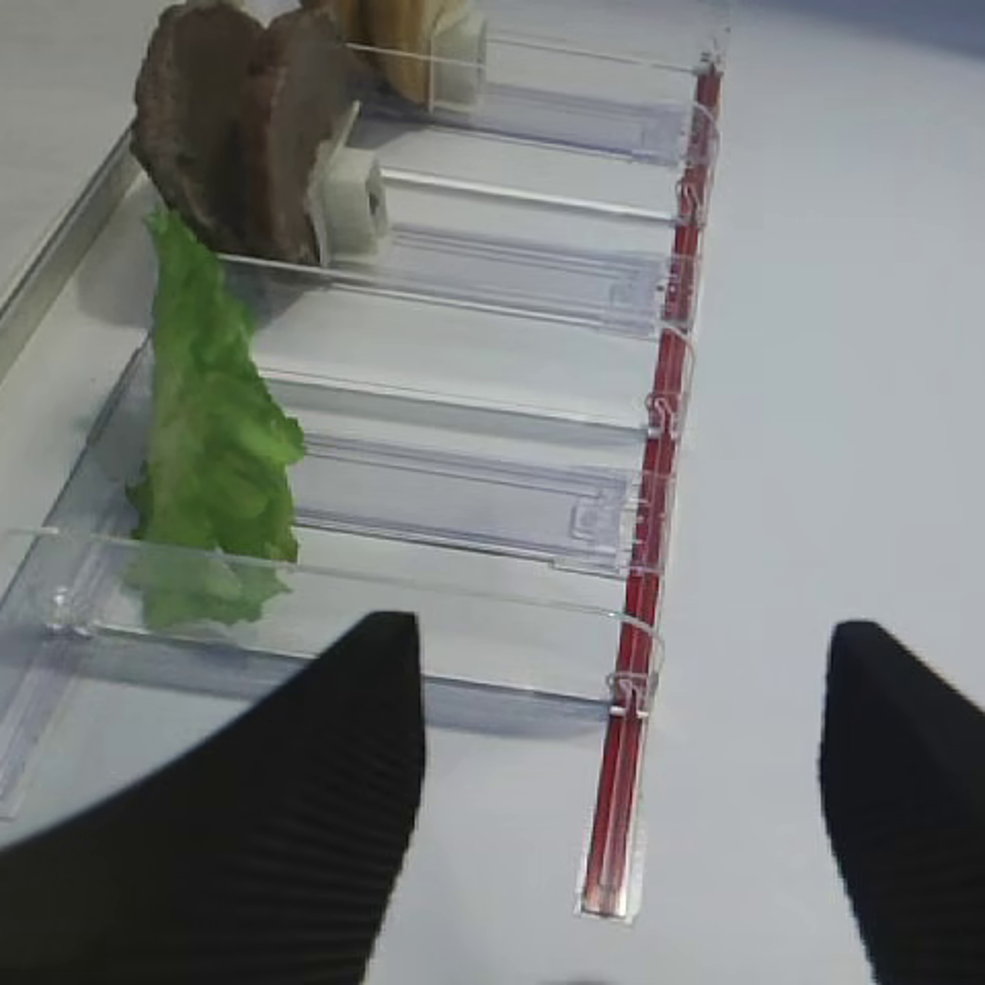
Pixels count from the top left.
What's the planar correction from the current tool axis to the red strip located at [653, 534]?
7 millimeters right, 75 millimeters down.
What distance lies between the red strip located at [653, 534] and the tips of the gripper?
About 207 millimeters.
